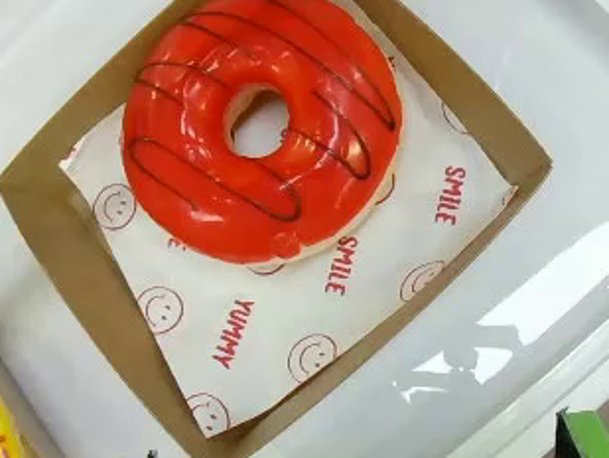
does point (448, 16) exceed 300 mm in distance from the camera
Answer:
Nope
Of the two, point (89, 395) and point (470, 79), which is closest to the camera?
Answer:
point (470, 79)
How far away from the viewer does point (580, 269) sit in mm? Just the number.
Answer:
227
